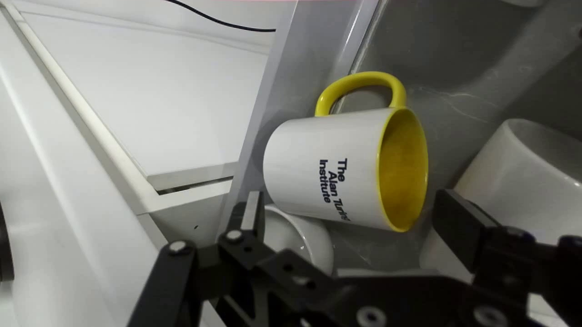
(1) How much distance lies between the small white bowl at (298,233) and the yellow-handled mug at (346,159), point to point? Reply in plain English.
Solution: I get 11 centimetres.
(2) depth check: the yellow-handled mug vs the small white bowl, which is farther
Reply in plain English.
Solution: The small white bowl is farther.
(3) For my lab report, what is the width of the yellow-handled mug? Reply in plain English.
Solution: I'd say 12 centimetres.
